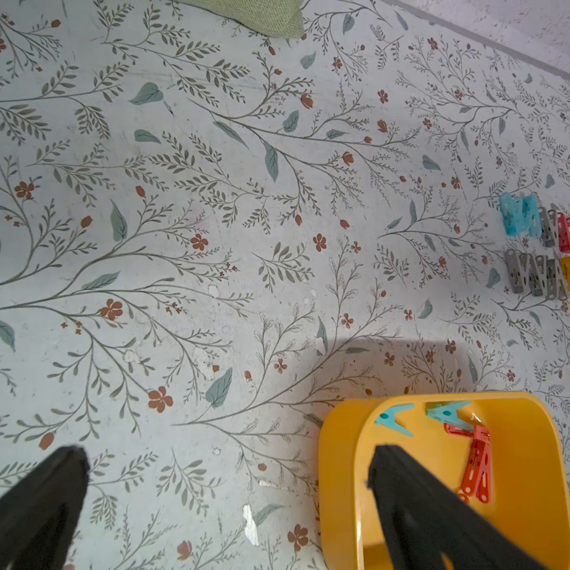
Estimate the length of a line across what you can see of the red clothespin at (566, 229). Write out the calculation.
Real size ≈ 6.0 cm
Opposite edges: (566, 216), (566, 252)
Size in pixels = 252 - 216 = 36 px
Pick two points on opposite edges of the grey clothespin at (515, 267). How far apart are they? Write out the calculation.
Real size ≈ 5.9 cm
Opposite edges: (510, 249), (522, 292)
Size in pixels = √((522 - 510)² + (292 - 249)²) = 45 px
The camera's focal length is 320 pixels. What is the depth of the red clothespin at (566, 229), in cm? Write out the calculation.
Distance = focal length · real size / size in pixels = 320 · 6.0 / 36 = 53.3 cm
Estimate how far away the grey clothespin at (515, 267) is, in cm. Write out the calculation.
Distance = focal length · real size / size in pixels = 320 · 5.9 / 45 = 42.0 cm
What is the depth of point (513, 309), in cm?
43.1
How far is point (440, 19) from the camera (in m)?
0.479
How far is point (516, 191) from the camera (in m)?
0.481
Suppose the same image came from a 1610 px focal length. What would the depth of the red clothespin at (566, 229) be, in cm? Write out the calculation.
Distance = focal length · real size / size in pixels = 1610 · 6.0 / 36 = 268.3 cm
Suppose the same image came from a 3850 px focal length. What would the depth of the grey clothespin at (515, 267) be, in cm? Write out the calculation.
Distance = focal length · real size / size in pixels = 3850 · 5.9 / 45 = 504.8 cm
